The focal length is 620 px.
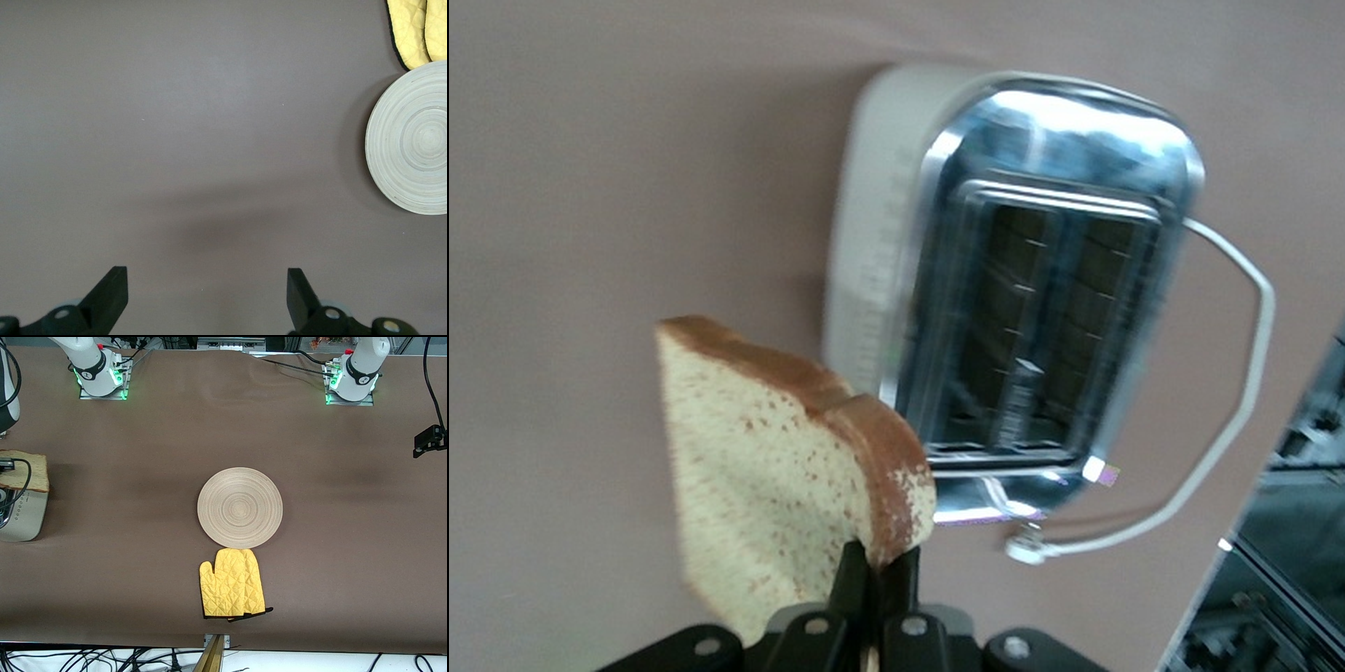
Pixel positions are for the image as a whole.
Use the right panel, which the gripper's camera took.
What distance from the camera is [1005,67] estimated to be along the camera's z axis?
44.2 cm

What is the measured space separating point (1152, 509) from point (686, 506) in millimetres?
605

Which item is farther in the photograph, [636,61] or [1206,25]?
[1206,25]

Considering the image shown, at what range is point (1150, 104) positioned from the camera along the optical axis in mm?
292

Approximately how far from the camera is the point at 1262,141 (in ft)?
1.73

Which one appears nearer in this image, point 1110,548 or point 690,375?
point 690,375

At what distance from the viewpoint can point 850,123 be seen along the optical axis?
0.43 m

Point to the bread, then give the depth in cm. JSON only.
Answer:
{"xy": [783, 480], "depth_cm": 17.6}

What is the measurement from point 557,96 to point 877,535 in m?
0.36

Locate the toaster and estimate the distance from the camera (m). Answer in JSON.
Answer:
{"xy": [1027, 287], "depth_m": 0.326}

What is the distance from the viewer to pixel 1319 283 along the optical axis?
614mm

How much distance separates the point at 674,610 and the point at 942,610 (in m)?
0.52

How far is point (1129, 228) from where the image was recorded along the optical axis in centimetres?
31.9

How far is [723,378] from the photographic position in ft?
0.64

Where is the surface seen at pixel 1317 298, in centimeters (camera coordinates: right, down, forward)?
(43.8, -3.9, 62.2)

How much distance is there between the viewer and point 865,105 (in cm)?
40.3

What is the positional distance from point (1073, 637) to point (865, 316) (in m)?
0.61

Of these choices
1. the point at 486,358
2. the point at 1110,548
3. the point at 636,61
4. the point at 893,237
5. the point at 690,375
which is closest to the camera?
the point at 690,375

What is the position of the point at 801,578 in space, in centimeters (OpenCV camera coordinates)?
(-2.8, 7.1, 17.9)
